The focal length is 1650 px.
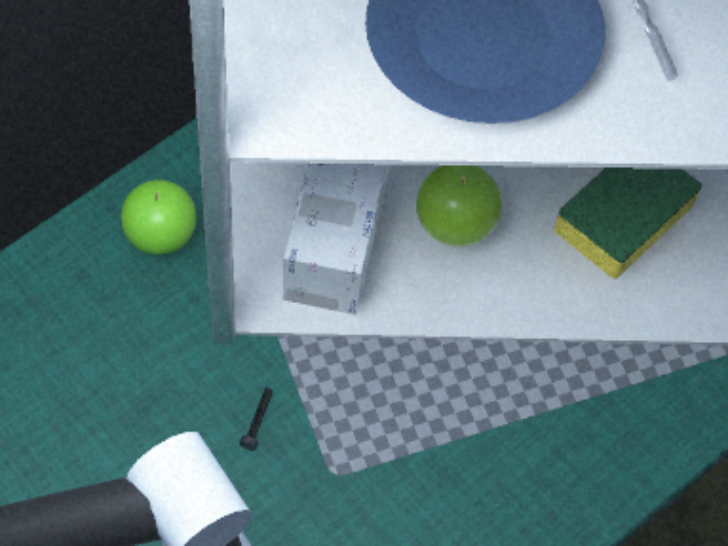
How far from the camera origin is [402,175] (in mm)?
1496

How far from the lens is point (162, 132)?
1.963m

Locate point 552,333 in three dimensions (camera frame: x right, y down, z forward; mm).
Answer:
(158, 51, 1429)

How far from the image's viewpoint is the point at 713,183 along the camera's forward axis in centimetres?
150.8

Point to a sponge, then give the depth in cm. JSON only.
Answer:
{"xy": [626, 214], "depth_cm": 144.7}

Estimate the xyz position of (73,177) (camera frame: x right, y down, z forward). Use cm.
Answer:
(-33.6, -11.0, 189.2)

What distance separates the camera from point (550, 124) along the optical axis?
1193 millimetres

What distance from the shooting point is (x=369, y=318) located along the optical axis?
142.7 cm

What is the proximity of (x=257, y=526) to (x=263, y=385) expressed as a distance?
0.409 feet

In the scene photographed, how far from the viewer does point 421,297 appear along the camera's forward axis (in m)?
1.439

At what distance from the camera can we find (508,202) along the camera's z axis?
148.8 cm

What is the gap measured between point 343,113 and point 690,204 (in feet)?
1.377

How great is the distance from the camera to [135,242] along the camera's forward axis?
1418 millimetres
